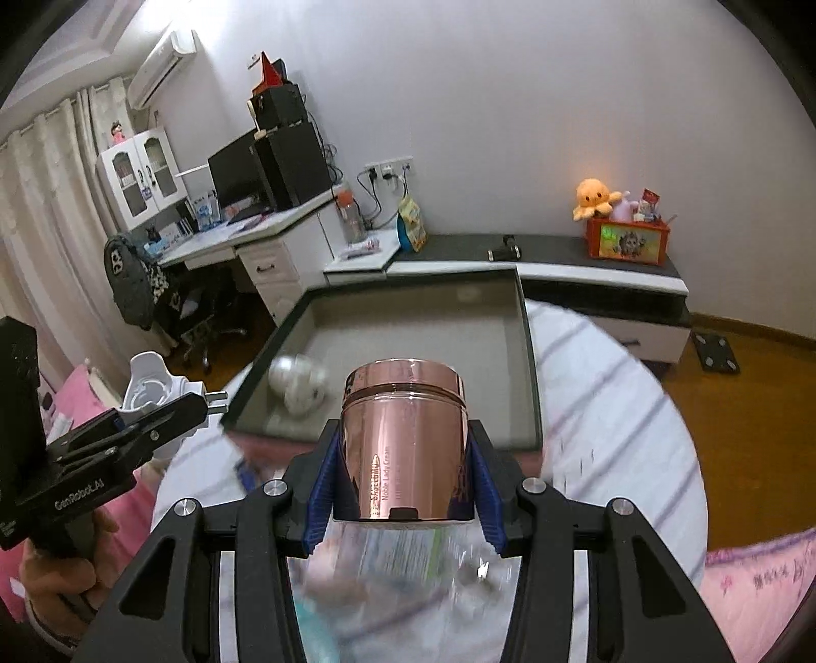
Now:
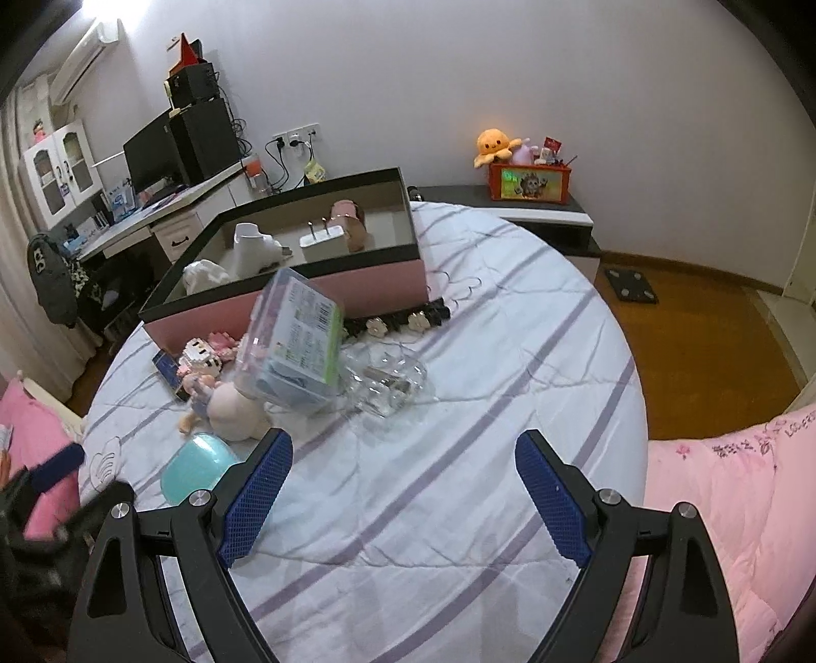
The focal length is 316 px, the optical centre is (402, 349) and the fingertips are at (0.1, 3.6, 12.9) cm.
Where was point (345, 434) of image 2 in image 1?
[434, 615]
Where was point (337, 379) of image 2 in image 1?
[437, 571]
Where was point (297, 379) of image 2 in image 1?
[397, 582]
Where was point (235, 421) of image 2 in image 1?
[329, 588]
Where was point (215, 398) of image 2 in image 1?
[311, 571]
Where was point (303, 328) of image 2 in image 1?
[409, 536]
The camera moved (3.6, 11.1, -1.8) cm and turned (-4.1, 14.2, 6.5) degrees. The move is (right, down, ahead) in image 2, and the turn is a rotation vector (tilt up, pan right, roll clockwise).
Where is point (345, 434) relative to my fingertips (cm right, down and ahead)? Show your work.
In image 1: (434, 615)
Lens distortion: too large to triangulate
Depth ≈ 18.4 cm
Right of the camera ≈ -3.5 cm
Down from the camera ≈ 5.1 cm
Offset = (right, down, depth) − fingertips = (-3.5, 5.1, 18.4) − (0.1, 3.6, 12.9) = (-3.6, 1.5, 5.5) cm
Between the fingers? no
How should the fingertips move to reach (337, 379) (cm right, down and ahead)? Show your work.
In image 1: (437, 571)
Lens distortion: too large to triangulate
Depth ≈ 19.3 cm
Right of the camera = (x − centre x) × depth ÷ focal length = (337 − 402) × 19.3 ÷ 316 = -4.0 cm
Down from the camera = (y − centre y) × depth ÷ focal length = (379 − 349) × 19.3 ÷ 316 = 1.8 cm
Offset = (right, down, depth) − fingertips = (-4.0, 1.8, 19.3) − (0.1, 3.6, 12.9) = (-4.1, -1.8, 6.4) cm
Between the fingers? no
